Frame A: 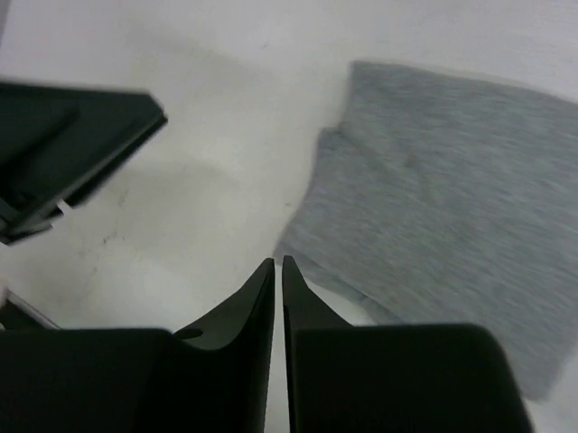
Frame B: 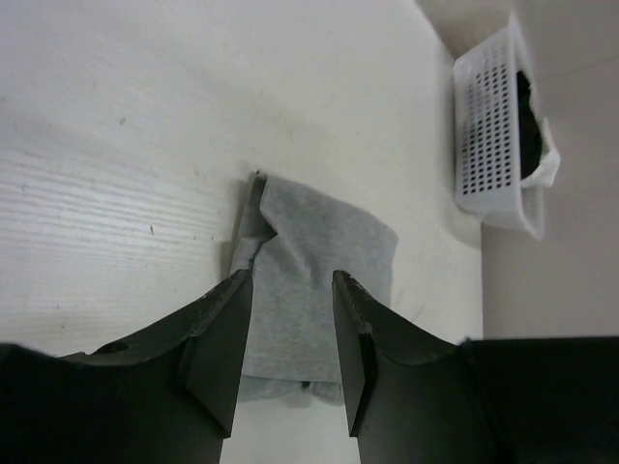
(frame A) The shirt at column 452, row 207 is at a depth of 0.239 m.
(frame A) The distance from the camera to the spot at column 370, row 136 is 0.262 m.
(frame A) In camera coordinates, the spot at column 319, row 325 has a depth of 0.079 m.
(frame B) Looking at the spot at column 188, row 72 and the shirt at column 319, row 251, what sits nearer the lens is the spot at column 188, row 72.
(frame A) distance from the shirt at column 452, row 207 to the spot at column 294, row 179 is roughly 0.117 m
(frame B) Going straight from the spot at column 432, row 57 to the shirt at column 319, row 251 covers 0.474 m.
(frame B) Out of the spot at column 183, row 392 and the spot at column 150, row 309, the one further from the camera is the spot at column 150, row 309.
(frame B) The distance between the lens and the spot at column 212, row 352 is 0.087 m.
